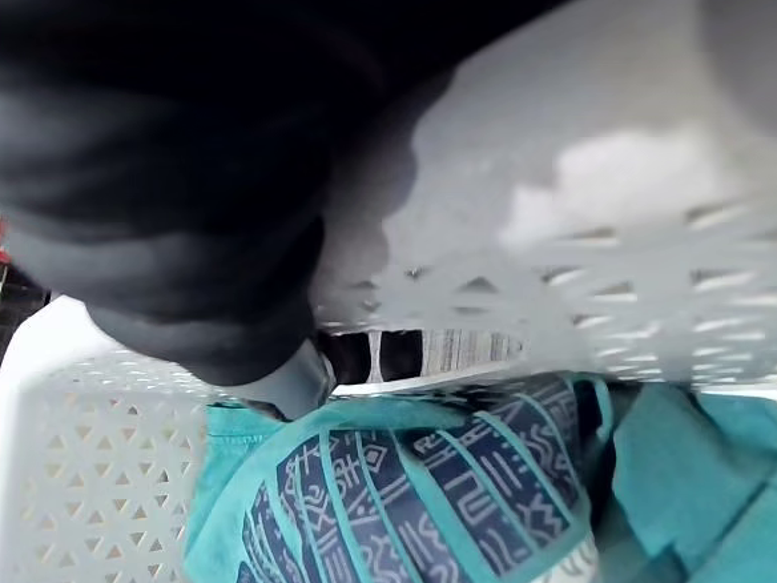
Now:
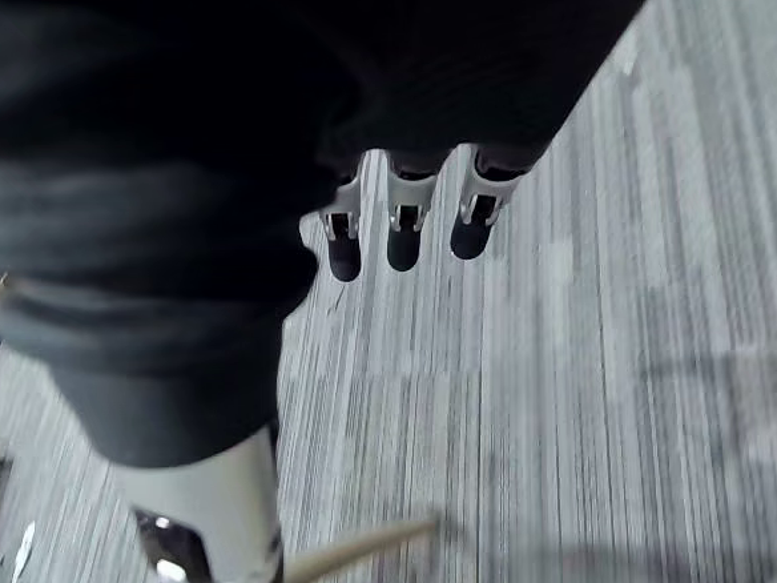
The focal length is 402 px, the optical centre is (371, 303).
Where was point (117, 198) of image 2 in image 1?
on the gripper
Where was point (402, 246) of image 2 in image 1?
moved
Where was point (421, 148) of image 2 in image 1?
on the gripper
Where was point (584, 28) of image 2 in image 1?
on the gripper
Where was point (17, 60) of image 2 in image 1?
on the gripper
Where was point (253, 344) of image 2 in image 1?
on the gripper
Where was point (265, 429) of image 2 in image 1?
on the gripper
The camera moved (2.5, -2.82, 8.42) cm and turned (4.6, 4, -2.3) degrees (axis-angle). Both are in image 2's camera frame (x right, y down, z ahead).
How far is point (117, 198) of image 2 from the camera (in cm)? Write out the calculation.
Match in image 1: it moves with the camera, so can't triangulate
Depth ≈ 4.4 cm
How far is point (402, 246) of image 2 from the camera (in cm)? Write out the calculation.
Match in image 1: it moved, so can't triangulate
Depth ≈ 18.4 cm
